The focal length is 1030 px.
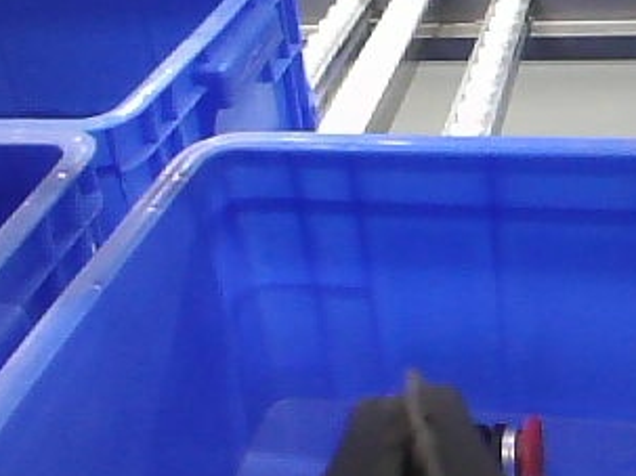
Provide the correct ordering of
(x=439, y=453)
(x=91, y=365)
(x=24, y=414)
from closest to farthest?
(x=439, y=453) → (x=24, y=414) → (x=91, y=365)

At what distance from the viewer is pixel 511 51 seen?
971mm

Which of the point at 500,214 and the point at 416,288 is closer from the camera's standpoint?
the point at 500,214

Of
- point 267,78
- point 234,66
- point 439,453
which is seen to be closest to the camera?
point 439,453

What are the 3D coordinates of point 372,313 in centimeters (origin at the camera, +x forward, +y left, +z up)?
(52.0, -2.8, -3.8)

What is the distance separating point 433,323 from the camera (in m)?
0.51

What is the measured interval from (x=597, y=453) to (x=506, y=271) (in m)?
0.10

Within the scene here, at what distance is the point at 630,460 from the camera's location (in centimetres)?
49.9

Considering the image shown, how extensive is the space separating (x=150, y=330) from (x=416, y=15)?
24.98 inches

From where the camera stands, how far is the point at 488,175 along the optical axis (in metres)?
0.46

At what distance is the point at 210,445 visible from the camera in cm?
50.2

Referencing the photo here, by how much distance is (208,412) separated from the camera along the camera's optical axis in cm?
49.8

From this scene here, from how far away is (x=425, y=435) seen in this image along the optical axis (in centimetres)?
10.1

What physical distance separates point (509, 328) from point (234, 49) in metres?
0.26

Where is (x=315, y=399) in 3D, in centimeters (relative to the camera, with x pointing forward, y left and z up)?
(56.2, 0.1, -8.7)

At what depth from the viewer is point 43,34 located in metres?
0.87

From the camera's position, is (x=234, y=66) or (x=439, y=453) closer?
(x=439, y=453)

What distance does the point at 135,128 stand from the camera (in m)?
0.54

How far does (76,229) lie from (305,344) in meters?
0.13

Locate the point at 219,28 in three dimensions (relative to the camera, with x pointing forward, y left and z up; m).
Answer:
(0.625, 0.059, 0.127)

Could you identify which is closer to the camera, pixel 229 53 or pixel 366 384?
pixel 366 384

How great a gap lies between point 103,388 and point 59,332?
3.3 cm

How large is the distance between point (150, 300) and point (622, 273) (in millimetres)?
211
